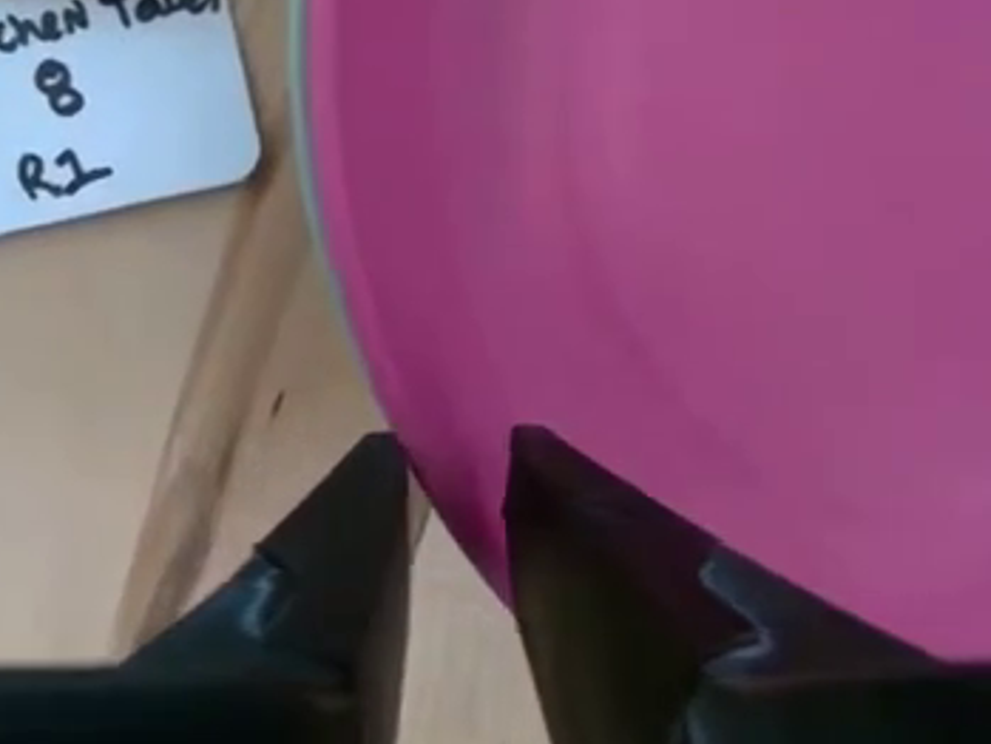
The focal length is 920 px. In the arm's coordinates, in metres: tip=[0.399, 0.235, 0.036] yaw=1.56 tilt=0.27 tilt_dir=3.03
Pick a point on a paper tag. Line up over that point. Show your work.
Paper tag: at (75, 92)
Where the gripper would land: (457, 480)
Offset right in the image ≈ -0.054 m
Offset up in the image ≈ 0.050 m
Image right, in the arm's axes = (cos(yaw), sin(yaw)) = (cos(1.56), sin(1.56)) = (0.011, 1.000)
Image up, in the arm's axes = (-sin(yaw), cos(yaw)) = (-1.000, 0.011)
Move = offset right × image right + offset up × image up = -0.054 × (0.011, 1.000) + 0.050 × (-1.000, 0.011) = (-0.051, -0.053) m
Goal = tip + move = (0.399, 0.235) + (-0.051, -0.053) = (0.348, 0.182) m
Distance to move = √((-0.051)² + (-0.053)²) = 0.074 m
Already lined up (within 0.02 m)? 0.074 ≥ 0.02, so no
